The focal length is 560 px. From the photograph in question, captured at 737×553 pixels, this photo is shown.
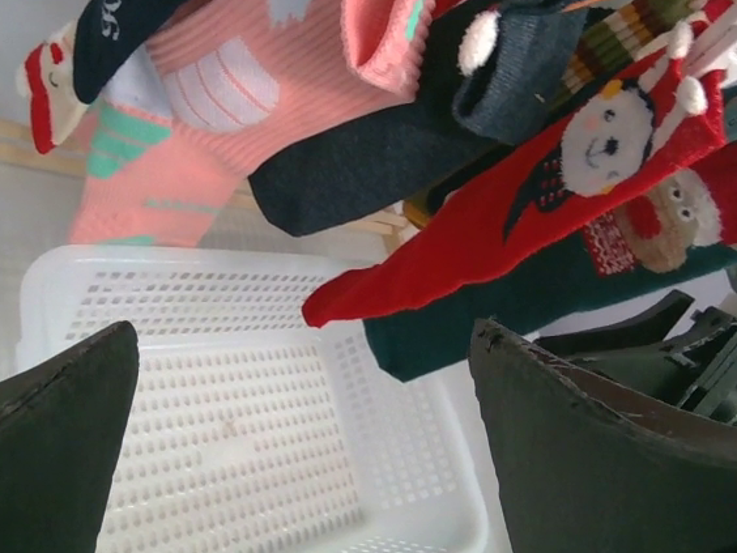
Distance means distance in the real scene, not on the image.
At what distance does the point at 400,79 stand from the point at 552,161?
71 millimetres

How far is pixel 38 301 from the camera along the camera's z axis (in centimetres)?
30.5

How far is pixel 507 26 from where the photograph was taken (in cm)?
19.3

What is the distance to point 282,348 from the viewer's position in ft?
1.791

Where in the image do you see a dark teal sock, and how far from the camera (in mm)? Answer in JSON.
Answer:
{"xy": [536, 302], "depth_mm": 309}

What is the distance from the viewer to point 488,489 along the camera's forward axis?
26.28 inches

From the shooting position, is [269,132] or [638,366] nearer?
[269,132]

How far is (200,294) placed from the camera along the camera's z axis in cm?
42.6

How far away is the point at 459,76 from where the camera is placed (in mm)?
209

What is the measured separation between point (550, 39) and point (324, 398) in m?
0.421

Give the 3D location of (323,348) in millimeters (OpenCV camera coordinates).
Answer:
(-48, 74, 579)

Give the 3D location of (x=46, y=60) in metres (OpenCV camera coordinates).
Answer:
(-0.167, -0.112, 0.271)

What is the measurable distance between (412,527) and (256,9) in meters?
0.444

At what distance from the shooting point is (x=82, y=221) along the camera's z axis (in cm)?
32.4

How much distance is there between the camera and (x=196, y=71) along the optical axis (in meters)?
0.243

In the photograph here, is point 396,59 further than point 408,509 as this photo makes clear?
No

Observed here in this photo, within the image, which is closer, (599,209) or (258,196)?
(599,209)

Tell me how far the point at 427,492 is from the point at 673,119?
39.9 centimetres

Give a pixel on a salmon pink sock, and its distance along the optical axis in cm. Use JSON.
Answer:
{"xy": [209, 94], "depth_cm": 24.7}
